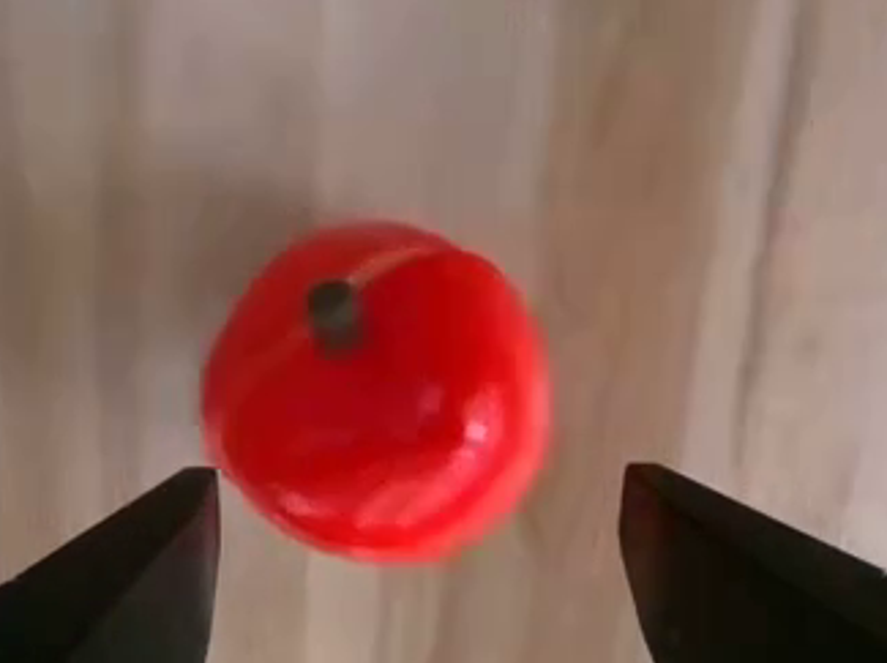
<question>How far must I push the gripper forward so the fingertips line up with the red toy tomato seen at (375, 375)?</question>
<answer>24 mm</answer>
